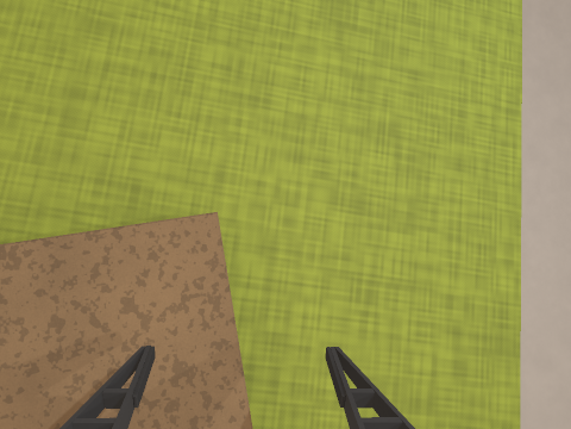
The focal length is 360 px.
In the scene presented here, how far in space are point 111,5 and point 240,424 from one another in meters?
0.23

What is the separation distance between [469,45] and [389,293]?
0.17 meters

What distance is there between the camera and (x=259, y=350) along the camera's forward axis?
0.617ft

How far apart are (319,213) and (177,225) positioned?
8.4 centimetres

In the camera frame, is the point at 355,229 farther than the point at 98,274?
Yes

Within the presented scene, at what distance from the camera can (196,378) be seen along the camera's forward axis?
15.0 cm

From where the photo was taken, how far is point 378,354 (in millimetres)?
203

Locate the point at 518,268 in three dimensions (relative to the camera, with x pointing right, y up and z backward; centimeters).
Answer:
(14.2, -3.3, -23.2)

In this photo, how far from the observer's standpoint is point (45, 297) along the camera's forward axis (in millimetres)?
140

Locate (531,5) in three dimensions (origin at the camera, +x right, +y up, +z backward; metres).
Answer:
(0.743, 0.635, -1.158)

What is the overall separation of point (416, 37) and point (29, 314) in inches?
10.53

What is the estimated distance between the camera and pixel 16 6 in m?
0.18

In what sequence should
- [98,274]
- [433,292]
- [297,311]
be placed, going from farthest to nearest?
[433,292] > [297,311] > [98,274]

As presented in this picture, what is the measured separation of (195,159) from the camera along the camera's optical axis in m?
0.20

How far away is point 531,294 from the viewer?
1.00 meters

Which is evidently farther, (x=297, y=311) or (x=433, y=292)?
(x=433, y=292)

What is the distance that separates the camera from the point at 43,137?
7.00 inches
